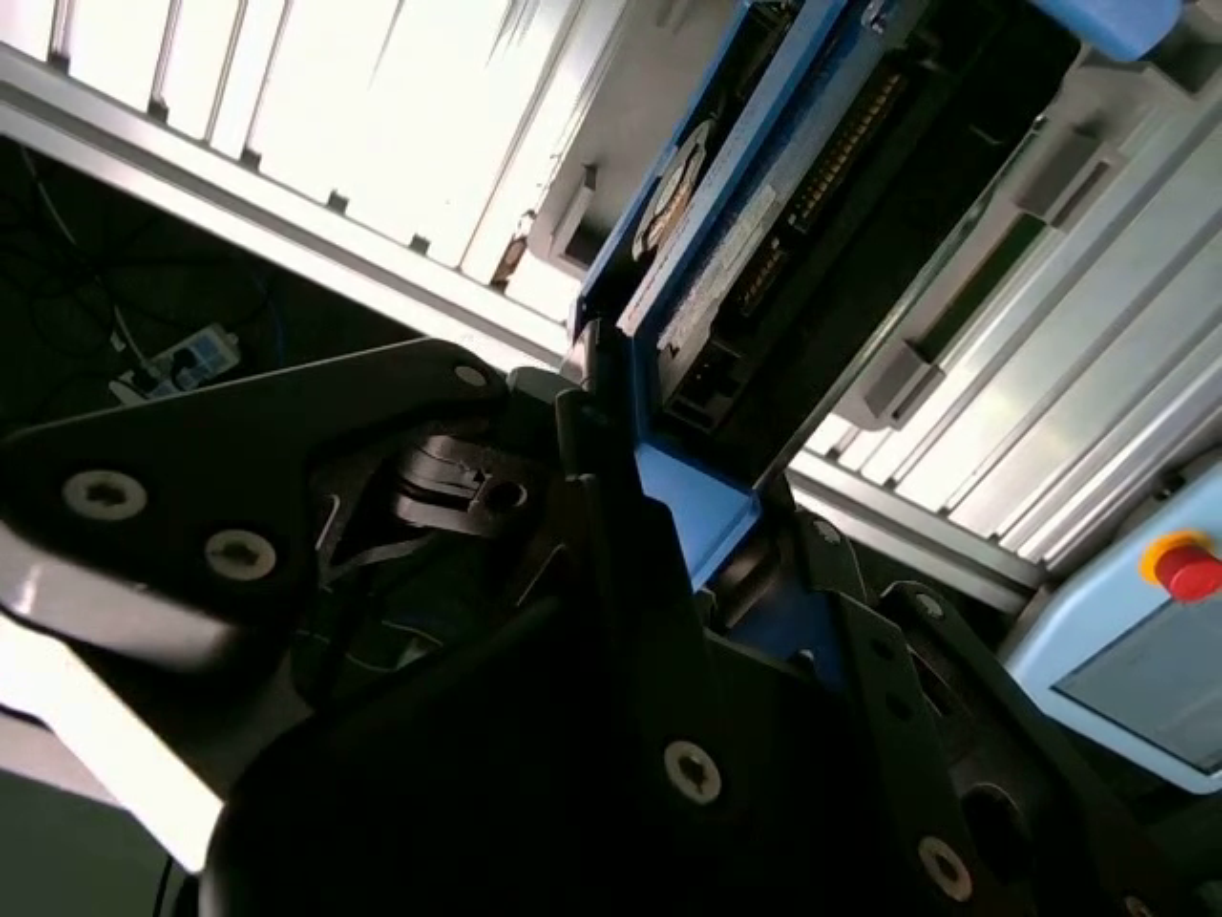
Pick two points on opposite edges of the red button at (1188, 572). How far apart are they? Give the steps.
Physical span ~ 2.9 cm
Edge pixels: (1188, 545), (1188, 600)
Apparent span = 600 - 545 = 55 px
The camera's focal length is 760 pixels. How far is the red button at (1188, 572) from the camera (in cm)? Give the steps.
Distance from the camera = focal length * physical span / apparent span = 760 * 2.9 / 55 = 40.1 cm
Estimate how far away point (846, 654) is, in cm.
9.3
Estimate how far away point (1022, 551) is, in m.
0.447
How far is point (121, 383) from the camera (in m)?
1.300
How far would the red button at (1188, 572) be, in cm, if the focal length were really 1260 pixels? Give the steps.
Distance from the camera = focal length * physical span / apparent span = 1260 * 2.9 / 55 = 66.4 cm
